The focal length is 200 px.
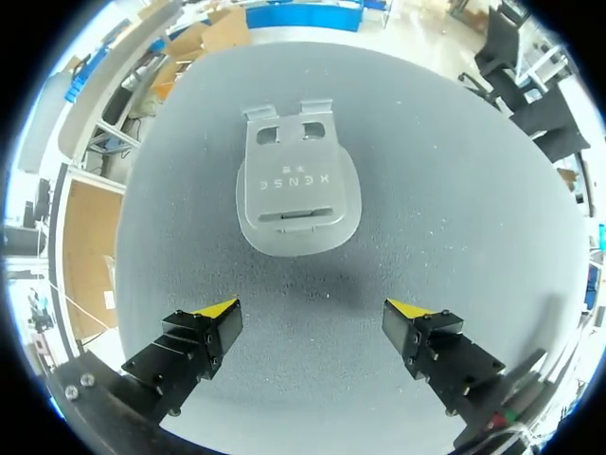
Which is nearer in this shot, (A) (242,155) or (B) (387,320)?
(B) (387,320)

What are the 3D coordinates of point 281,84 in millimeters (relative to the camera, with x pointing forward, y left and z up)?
(141, 27, 135)

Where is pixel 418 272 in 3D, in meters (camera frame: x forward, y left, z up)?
(0.128, -0.077, -0.027)

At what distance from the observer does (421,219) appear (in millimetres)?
131

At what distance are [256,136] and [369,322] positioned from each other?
0.15m

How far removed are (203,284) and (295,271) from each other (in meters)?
0.07

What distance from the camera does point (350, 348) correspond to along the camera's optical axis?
125mm

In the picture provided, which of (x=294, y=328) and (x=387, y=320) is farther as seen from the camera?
(x=294, y=328)

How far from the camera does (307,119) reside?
11.8 cm

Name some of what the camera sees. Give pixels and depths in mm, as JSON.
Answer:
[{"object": "metal phone stand", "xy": [299, 195], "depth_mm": 112}]

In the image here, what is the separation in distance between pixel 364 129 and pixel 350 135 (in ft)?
0.04

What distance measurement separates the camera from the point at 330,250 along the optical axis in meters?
0.13

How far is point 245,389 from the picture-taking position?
12.3 cm

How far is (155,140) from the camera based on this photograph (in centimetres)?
13.9

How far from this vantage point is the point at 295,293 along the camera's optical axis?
0.13 meters

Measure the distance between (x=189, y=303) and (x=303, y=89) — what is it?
0.663 feet

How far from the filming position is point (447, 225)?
13.0cm
